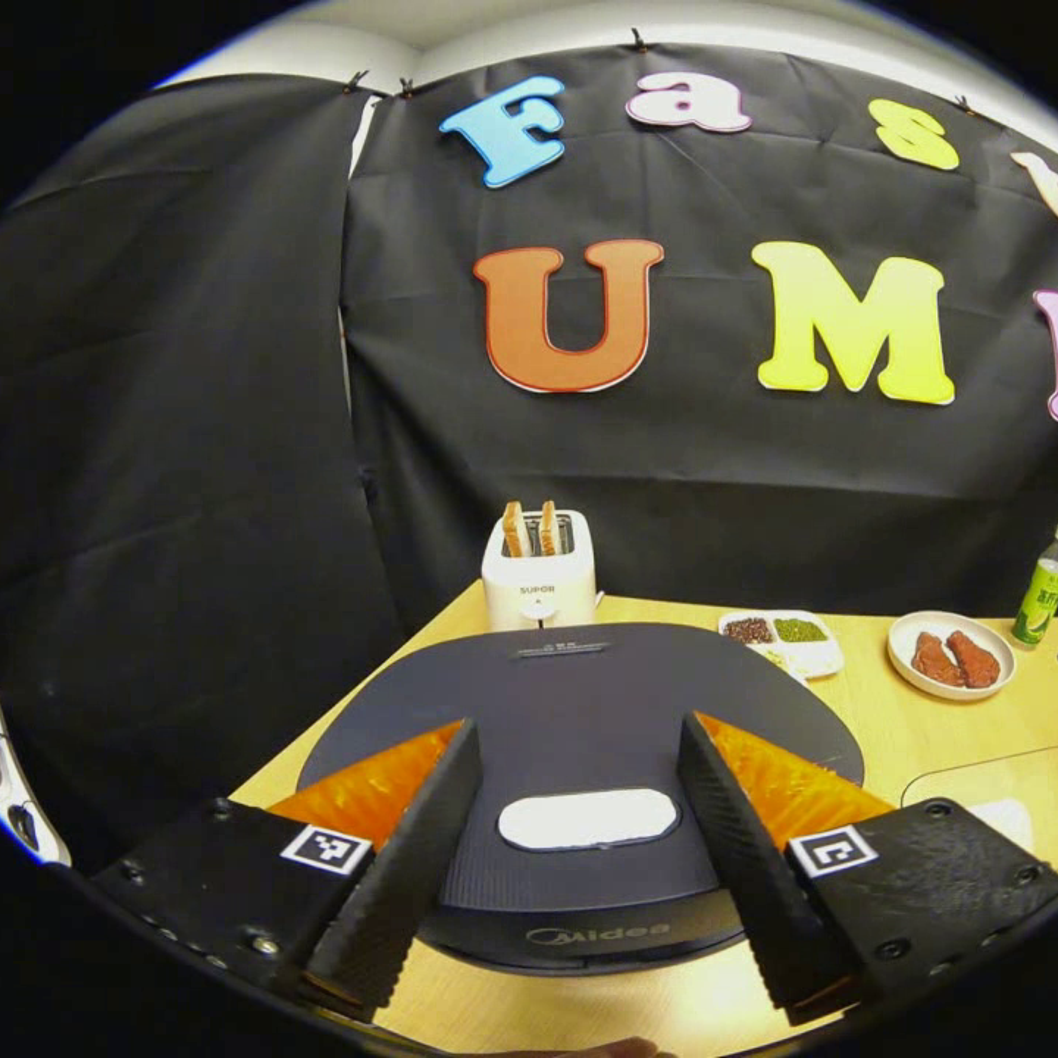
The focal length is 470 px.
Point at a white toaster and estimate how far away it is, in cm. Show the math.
Pixel: (538, 589)
Opposite edges: (482, 576), (594, 565)
Apparent size = √((594 − 482)² + (576 − 565)²) = 113 px
Actual size ≈ 11.8 cm
Distance from the camera = focal length × actual size / apparent size = 470 × 11.8 / 113 = 49.1 cm
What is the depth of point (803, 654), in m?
0.51
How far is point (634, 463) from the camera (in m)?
0.71
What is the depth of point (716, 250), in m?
0.58
